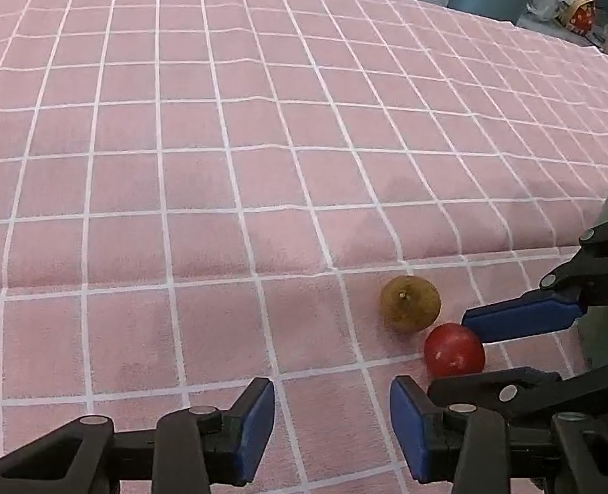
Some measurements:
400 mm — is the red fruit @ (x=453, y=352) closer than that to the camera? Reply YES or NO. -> YES
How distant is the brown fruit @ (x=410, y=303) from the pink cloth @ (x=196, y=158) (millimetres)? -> 141
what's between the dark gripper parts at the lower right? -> It's a small, round, shiny red object that looks like a fruit.
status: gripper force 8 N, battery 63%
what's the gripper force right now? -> The gripper force is 8 N.
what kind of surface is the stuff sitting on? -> Pink cloth with white grid lines
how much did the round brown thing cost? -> Can't tell from the photo
